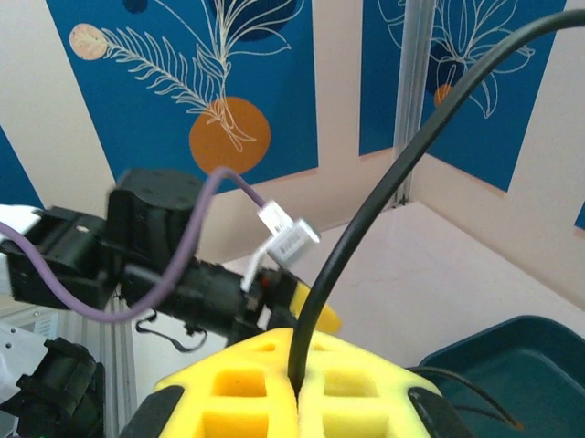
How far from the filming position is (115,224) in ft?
0.877

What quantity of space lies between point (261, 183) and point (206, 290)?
496mm

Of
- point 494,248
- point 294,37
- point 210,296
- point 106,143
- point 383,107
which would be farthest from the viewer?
point 383,107

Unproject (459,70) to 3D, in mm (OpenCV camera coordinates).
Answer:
(327, -288, 690)

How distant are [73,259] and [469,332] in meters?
0.559

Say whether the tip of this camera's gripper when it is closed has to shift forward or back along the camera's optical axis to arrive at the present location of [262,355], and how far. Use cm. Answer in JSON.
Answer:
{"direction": "back", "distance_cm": 1.8}

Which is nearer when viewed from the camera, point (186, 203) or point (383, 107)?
point (186, 203)

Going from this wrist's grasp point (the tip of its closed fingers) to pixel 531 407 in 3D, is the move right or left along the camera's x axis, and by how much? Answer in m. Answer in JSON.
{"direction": "right", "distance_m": 0.312}

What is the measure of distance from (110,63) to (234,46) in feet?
0.665

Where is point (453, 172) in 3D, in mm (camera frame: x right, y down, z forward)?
(355, -100, 779)

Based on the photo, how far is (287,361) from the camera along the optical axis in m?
0.073

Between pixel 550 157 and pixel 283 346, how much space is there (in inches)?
26.32

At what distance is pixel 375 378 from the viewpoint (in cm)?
6.8

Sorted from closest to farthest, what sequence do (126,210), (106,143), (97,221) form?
1. (126,210)
2. (97,221)
3. (106,143)

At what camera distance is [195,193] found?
27.6 cm

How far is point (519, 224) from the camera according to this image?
66.6cm

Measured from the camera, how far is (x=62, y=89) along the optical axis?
0.544 m

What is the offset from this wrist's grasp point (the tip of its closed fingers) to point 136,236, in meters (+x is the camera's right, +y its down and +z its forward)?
(-0.118, -0.020, 0.176)

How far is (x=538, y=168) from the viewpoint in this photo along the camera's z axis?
0.602 meters

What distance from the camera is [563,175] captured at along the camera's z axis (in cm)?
56.8

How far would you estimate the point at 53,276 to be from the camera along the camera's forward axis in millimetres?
264

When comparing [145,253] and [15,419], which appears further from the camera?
[15,419]

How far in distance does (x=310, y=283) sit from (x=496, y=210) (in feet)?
1.296

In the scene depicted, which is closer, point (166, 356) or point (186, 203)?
point (186, 203)

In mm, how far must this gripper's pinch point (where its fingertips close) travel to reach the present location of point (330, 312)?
282

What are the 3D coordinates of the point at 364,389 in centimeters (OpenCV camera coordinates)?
(1.5, 3.5, 7.2)

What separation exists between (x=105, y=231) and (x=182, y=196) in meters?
0.065
